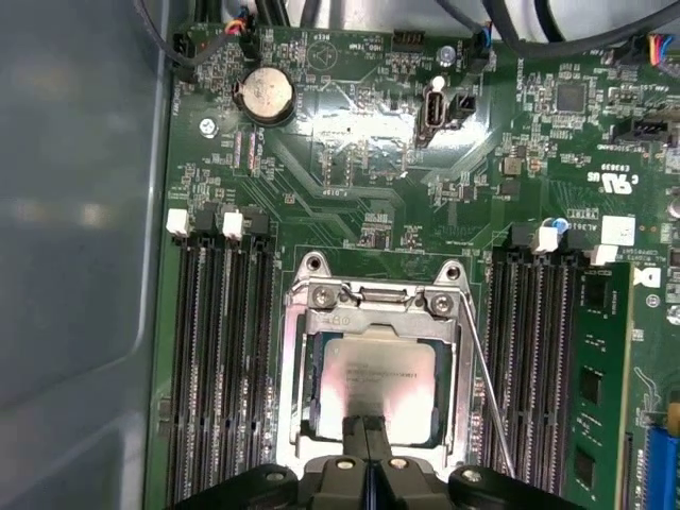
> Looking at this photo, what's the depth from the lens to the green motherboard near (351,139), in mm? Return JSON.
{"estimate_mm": 172}
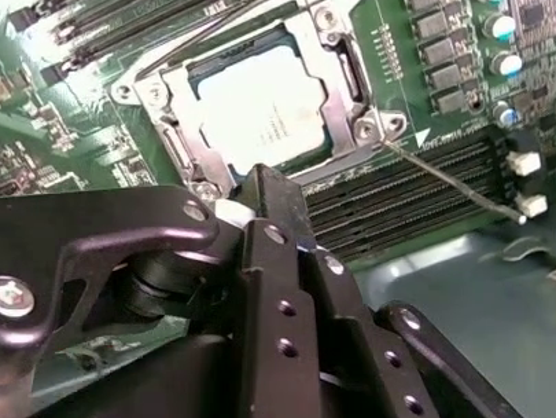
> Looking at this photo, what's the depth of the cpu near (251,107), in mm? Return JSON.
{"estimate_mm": 212}
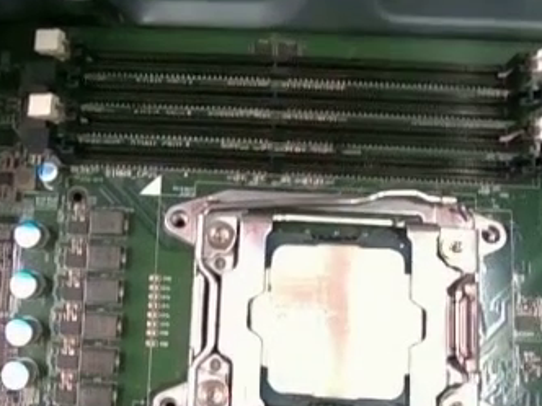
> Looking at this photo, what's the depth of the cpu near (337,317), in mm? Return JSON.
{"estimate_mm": 190}
